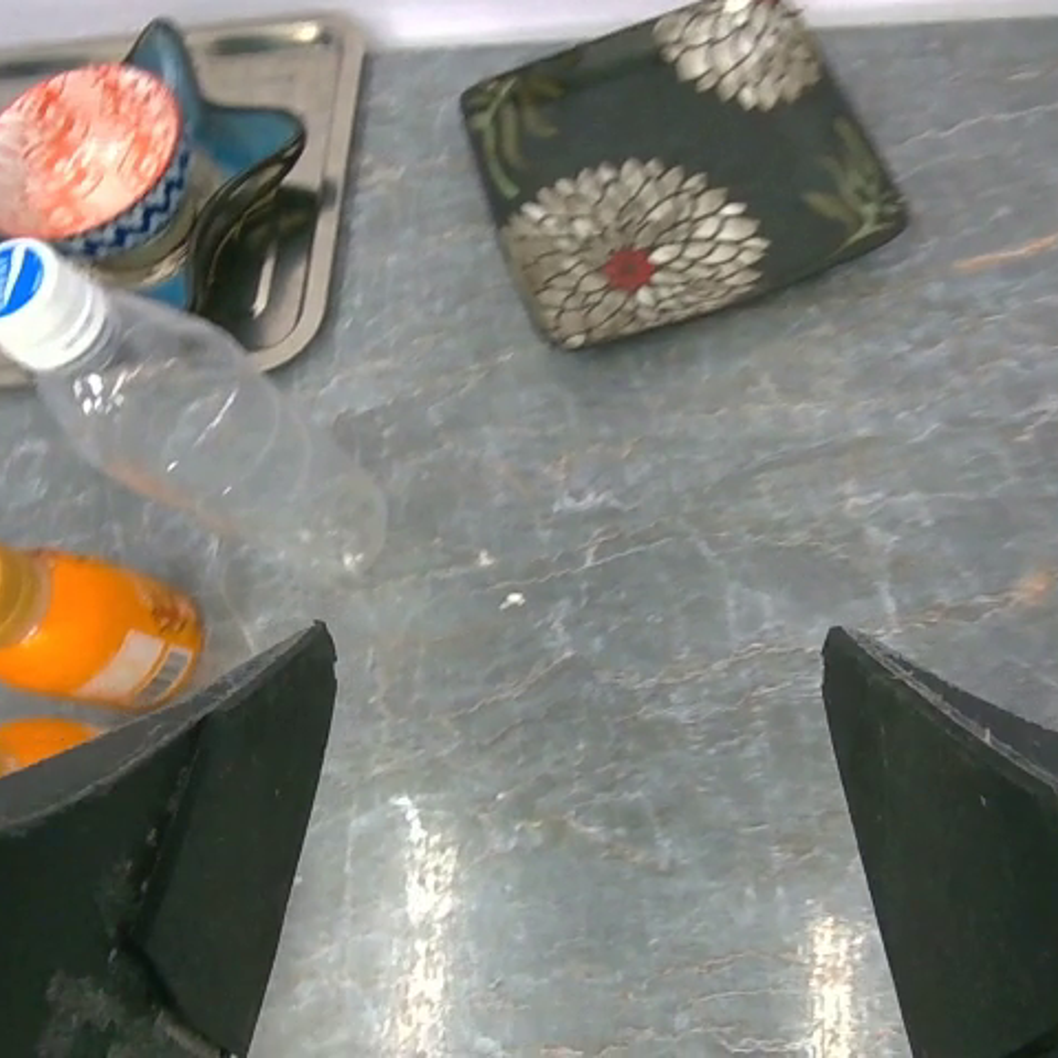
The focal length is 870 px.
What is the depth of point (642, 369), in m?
0.438
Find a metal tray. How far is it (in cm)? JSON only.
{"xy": [300, 65], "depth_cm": 54.0}
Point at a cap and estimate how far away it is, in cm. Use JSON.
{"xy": [27, 298], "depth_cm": 23.1}
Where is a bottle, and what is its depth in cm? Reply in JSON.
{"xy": [148, 386], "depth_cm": 27.1}
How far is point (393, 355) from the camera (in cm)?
46.2
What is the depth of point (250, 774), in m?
0.113
